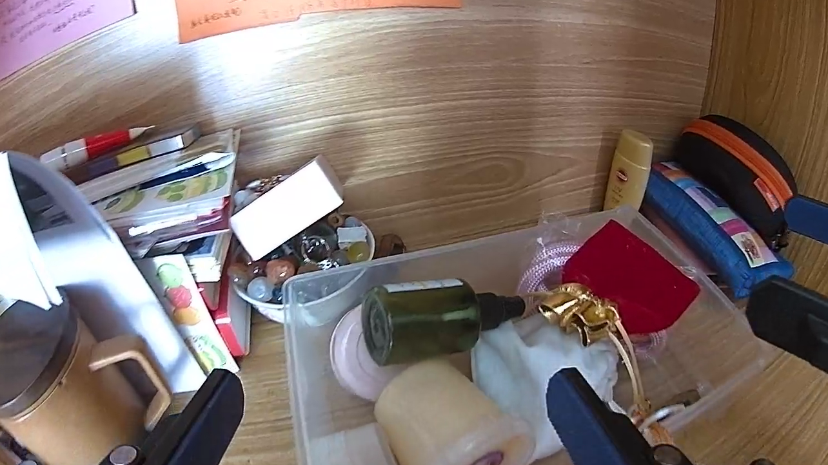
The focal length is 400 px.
Operator: An arm moving in from the image's left side grabs the first object it reaches horizontally. Which is it, the yellow tube or the dark green bottle at pixel x=427, y=321?
Robot: The dark green bottle
Operator: Would `dist(the yellow tube) < dist(the red pouch)` evaluate to true, with dist measured from the camera?
Robot: No
Operator: To make space for a caption beside the red pouch, away from the dark green bottle at pixel x=427, y=321, should the image be padded on the right or left edge?
Robot: Right
Operator: Where would you grab the red pouch, its right or left side, to pull it out toward the nearest side edge of the image?
Robot: Right
Operator: From the camera's view, which of right or left makes the statement 'the yellow tube lies to the ___ of the cream tape roll' untrue?
Robot: Left
